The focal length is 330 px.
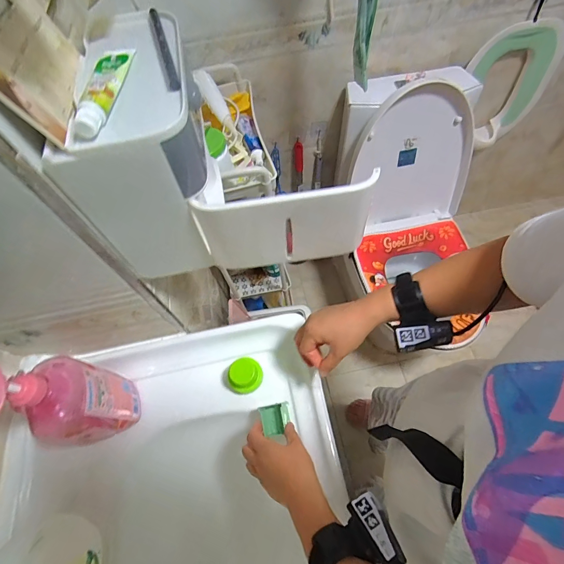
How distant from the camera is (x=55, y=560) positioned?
423mm

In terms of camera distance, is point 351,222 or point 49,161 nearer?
point 49,161

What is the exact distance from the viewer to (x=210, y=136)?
625mm

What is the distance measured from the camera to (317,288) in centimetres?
146.4

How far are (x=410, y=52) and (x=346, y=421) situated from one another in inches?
46.73

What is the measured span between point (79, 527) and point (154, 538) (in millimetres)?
139

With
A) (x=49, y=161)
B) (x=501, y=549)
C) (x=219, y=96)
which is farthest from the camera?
(x=219, y=96)

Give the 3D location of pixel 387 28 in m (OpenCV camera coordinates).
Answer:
(0.260, -0.625, 0.816)

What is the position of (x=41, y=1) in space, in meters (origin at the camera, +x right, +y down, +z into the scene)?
(-0.226, -0.265, 0.312)

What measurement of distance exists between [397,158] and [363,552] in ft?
3.043

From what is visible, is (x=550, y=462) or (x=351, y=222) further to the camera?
(x=351, y=222)

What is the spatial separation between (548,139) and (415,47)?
31.13 inches

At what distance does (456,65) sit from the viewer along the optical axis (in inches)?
35.87

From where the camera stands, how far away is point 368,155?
0.943 metres

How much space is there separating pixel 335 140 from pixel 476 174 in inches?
27.24

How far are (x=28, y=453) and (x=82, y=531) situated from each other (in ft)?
0.459

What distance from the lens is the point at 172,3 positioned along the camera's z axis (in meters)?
0.775

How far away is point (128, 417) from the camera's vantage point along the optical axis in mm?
531

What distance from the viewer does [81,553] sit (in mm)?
447

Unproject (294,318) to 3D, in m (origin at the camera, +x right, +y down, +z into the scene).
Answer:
(0.022, 0.066, 0.593)

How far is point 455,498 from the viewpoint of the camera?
0.314m

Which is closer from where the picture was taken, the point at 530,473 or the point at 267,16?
the point at 530,473

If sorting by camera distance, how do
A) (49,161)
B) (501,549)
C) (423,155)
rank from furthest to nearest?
(423,155) → (49,161) → (501,549)
